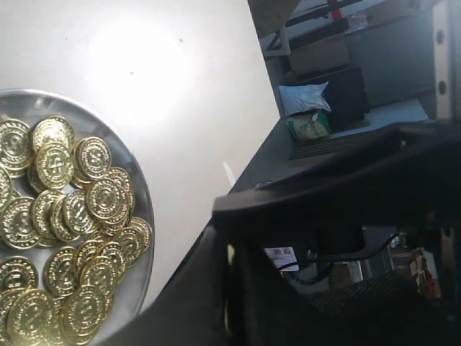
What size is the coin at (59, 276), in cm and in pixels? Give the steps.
True span ~ 3.2 cm
Endpoints: (58, 250), (61, 296)
Apparent span = sqrt((61 - 58)**2 + (296 - 250)**2) = 46 px
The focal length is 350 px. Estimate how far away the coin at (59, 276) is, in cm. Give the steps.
Distance = focal length * true span / apparent span = 350 * 3.2 / 46 = 24.3 cm
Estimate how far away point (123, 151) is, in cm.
32.1
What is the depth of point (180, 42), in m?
0.49
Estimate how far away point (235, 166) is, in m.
0.58
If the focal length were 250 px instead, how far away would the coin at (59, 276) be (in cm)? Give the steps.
Distance = focal length * true span / apparent span = 250 * 3.2 / 46 = 17.4 cm
